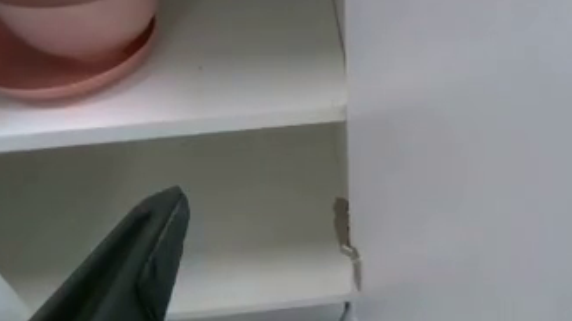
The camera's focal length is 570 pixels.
(1) is the spot at pixel (478, 18) further away than 0.1 meters from cam
(yes/no)
Solution: Yes
(2) Taking depth into account, what's the distance between the spot at pixel (199, 191) and the spot at pixel (449, 204)?
Solution: The 3D distance between the spot at pixel (199, 191) and the spot at pixel (449, 204) comes to 0.479 meters.
(3) Verify: the spot at pixel (515, 239) has smaller depth from the camera than the spot at pixel (449, 204). (yes/no)
Solution: Yes
(4) Find the distance between the spot at pixel (490, 253) and the camera.
Solution: Judging by eye, the spot at pixel (490, 253) is 0.269 meters from the camera.
(5) Quick one: the spot at pixel (279, 231) nearer the lens than the spot at pixel (466, 18)? (yes/no)
Solution: No
(6) What's the camera depth reading for the spot at pixel (199, 191)?
Solution: The distance between the lens and the spot at pixel (199, 191) is 0.746 meters.
